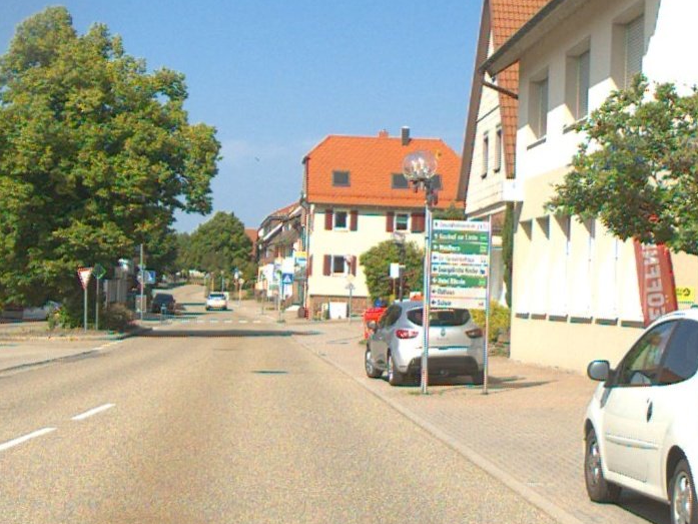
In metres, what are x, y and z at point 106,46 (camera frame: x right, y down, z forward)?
(-9.91, -8.40, 65.97)

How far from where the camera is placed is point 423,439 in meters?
18.2

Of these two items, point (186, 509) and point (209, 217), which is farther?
point (209, 217)

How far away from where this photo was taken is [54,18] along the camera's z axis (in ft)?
211

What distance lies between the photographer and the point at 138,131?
6167 centimetres

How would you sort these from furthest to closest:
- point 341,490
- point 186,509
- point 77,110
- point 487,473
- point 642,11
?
point 77,110 → point 642,11 → point 487,473 → point 341,490 → point 186,509

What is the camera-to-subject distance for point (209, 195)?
6591 cm

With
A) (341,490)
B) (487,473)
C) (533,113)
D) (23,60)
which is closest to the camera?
(341,490)

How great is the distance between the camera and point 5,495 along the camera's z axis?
1272 centimetres

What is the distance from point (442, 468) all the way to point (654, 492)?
4378mm

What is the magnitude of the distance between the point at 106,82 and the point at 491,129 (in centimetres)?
1860

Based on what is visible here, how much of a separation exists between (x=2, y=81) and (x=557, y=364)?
39.1m

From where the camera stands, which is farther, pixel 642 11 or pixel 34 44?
pixel 34 44

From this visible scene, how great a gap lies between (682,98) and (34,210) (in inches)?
1740

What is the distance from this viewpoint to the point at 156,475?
565 inches

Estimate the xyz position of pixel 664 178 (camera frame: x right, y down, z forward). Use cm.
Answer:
(415, -105, 2151)

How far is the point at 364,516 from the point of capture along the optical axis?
11694 millimetres

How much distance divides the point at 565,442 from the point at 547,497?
5326mm

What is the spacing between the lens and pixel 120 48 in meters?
65.7

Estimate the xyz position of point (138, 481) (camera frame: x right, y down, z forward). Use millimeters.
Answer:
(-1821, 1810, 13908)

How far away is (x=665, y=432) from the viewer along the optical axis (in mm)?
10536

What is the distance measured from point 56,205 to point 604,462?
170ft

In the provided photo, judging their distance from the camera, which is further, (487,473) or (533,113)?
(533,113)
